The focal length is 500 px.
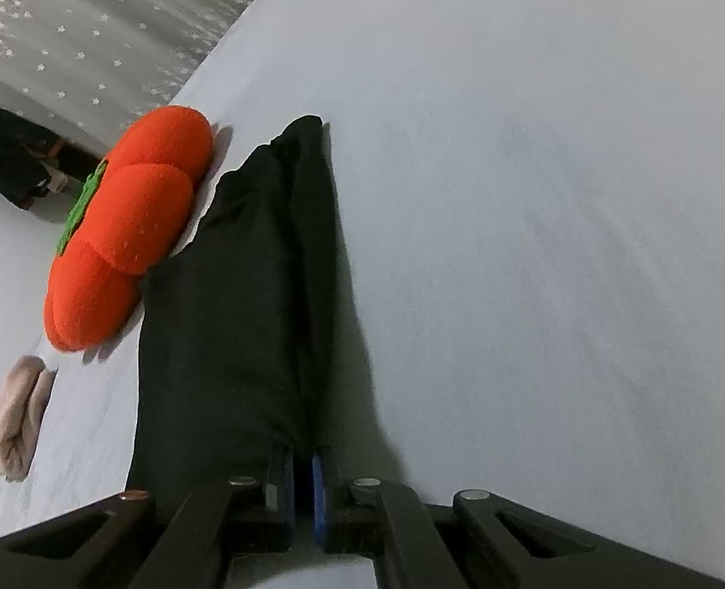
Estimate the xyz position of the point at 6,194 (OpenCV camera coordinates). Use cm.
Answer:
(-184.6, -58.2, 211.1)

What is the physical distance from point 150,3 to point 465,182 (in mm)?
2410

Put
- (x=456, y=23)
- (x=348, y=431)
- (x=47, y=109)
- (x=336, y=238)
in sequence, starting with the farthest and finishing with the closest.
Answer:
1. (x=47, y=109)
2. (x=456, y=23)
3. (x=336, y=238)
4. (x=348, y=431)

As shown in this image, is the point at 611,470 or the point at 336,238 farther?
the point at 336,238

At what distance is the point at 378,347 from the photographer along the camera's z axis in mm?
215

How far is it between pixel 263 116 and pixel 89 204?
0.26 m

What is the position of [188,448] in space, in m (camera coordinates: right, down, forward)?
(-0.076, 0.067, 0.202)

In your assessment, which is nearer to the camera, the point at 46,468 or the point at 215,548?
the point at 215,548

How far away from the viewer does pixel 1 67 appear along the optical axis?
192.2 centimetres

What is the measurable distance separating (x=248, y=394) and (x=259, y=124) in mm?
400

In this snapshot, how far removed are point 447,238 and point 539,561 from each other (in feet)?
0.54

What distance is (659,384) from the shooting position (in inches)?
4.74

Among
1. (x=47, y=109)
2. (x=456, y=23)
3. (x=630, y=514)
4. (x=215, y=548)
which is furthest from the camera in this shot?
(x=47, y=109)

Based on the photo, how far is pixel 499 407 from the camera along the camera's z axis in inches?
6.18

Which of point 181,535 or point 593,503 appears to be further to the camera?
point 593,503

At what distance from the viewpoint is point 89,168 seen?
8.042ft

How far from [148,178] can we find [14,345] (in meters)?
1.87

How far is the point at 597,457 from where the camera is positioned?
12.4cm

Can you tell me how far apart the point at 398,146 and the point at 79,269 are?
1.360 ft

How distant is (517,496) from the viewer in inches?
5.36

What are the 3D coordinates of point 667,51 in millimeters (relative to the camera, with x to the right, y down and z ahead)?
(130, -103, 162)

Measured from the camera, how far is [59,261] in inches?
24.09

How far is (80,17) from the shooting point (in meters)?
1.89
